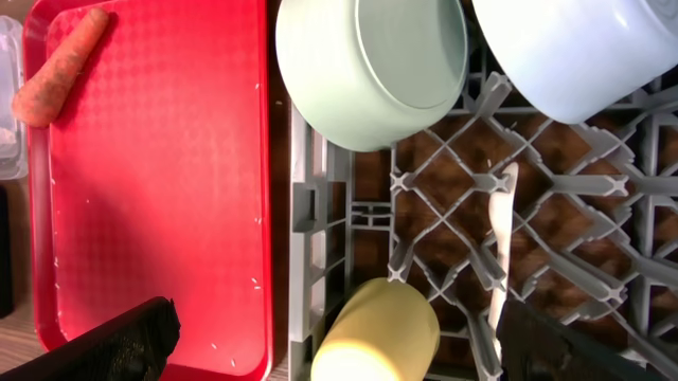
the light blue bowl at x=573, y=53 lateral displacement ... Right by 103 mm
range to the yellow cup at x=377, y=333 from gripper tips ... 115 mm
gripper advance to level with the light blue bowl at x=573, y=53 ... 88 mm
gripper advance to level with the mint-green bowl at x=370, y=69 ... 99 mm
